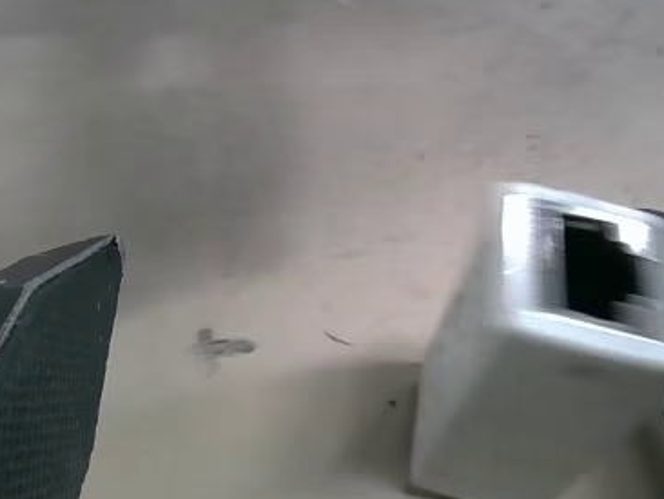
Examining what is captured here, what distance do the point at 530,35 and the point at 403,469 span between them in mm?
95

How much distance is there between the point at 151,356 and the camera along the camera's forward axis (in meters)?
0.095

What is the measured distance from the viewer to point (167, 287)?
103 millimetres

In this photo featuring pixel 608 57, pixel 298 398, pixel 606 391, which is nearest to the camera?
pixel 606 391

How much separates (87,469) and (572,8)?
0.425 feet

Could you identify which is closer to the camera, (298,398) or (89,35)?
(298,398)

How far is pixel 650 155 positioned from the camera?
0.120m

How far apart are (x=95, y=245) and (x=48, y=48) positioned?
0.223 feet

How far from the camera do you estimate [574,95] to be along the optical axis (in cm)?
13.1

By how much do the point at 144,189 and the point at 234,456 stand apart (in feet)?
0.160

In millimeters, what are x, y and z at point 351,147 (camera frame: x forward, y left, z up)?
(122, -3, 17)

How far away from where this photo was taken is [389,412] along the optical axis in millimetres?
93

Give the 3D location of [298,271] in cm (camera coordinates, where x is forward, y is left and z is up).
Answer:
(10.6, 0.5, -0.3)

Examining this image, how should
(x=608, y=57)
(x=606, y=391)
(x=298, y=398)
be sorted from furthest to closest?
(x=608, y=57), (x=298, y=398), (x=606, y=391)

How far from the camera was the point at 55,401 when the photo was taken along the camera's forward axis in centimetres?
7.6

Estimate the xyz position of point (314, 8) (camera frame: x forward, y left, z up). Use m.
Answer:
(0.150, 0.004, 0.052)

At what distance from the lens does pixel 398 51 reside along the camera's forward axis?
5.51 inches

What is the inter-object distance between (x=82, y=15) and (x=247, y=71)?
0.043 m

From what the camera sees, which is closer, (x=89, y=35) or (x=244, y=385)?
(x=244, y=385)

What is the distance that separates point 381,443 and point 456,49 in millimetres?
83

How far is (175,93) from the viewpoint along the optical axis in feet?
0.433

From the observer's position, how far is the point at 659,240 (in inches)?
2.93
